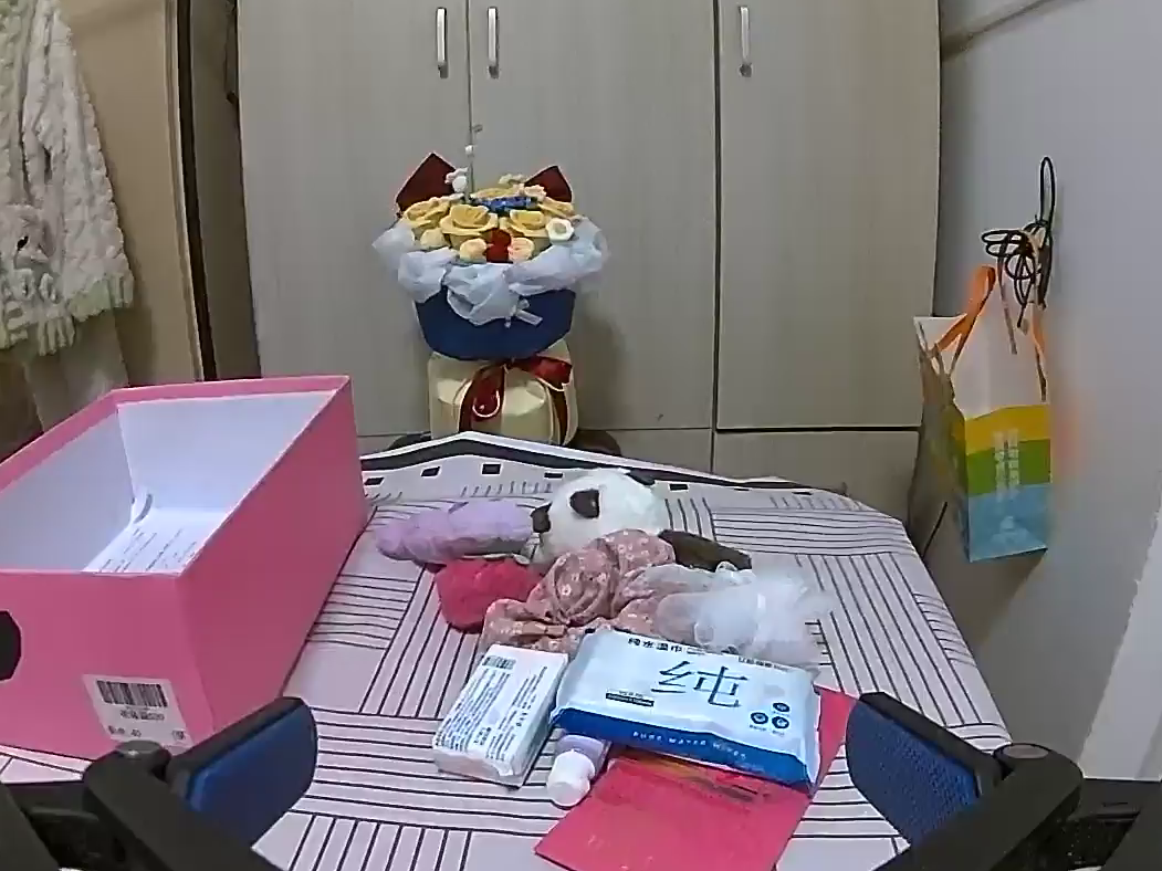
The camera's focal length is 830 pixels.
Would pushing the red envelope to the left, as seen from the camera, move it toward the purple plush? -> Yes
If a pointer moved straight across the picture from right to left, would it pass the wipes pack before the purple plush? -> Yes
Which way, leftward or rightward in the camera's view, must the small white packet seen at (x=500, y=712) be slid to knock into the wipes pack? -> Rightward
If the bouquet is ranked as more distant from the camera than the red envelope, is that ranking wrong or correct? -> Correct
